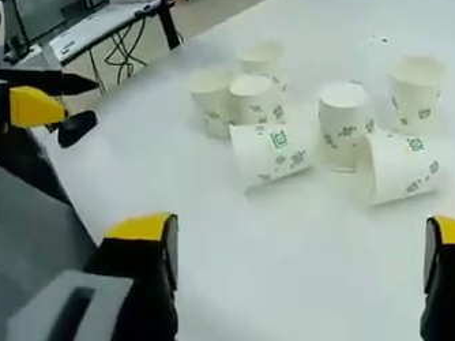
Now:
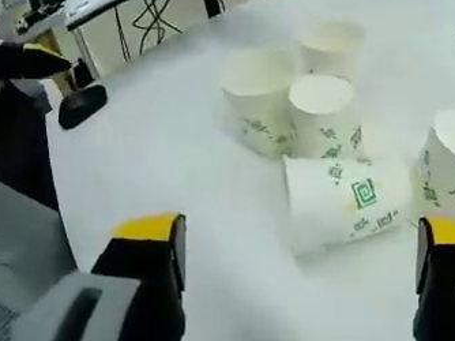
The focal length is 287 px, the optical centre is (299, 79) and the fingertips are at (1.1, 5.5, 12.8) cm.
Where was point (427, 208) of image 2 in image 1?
[327, 151]
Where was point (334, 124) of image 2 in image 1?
[259, 103]
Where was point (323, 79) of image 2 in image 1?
[253, 77]
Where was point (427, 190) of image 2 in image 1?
[326, 137]
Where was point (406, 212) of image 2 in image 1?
[314, 153]
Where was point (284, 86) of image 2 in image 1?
[227, 84]
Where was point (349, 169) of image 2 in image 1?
[269, 127]
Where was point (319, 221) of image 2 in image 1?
[253, 161]
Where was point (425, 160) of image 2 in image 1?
[319, 116]
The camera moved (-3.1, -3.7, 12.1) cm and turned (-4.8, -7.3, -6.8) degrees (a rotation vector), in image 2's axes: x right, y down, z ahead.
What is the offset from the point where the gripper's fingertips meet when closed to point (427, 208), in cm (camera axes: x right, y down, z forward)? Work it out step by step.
Match in image 1: (327, 151)
Lens distortion: too large to triangulate
Estimated depth ≈ 18.8 cm
Right of the camera ≈ 9.8 cm
Down from the camera ≈ 9.8 cm
From the fingertips = (right, down, depth) - fingertips = (9.8, 9.8, 18.8) - (1.1, 5.5, 12.8) = (8.7, 4.3, 6.0) cm
Between the fingers? no
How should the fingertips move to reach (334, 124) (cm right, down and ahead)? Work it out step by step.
Match in image 1: (259, 103)
Lens distortion: small
With the camera's turn undone = (259, 103) rotated by (4.8, 7.3, 6.8) degrees = (295, 76)
Disparity in y = 76 - 124 = -48 px
Pixels from centre = 76 - 79 = -3 px
Depth = (focal length × move down - pixels from centre × move ahead) / disparity = (287 × (-3.7) - (-3) × 12.1) / (-48) = (-1061.9 - (-36.3)) / (-48) = -1025.6 / (-48) = 21.4 cm
Right of the camera = (x - centre x) × depth / focal length = (334 - 299) × 21.4 / 287 = 2.6 cm
Down from the camera = (y - centre y) × depth / focal length = (124 - 79) × 21.4 / 287 = 3.4 cm
From the fingertips = (right, down, depth) - fingertips = (2.6, 3.4, 21.4) - (1.1, 5.5, 12.8) = (1.5, -2.1, 8.6) cm
Between the fingers? no
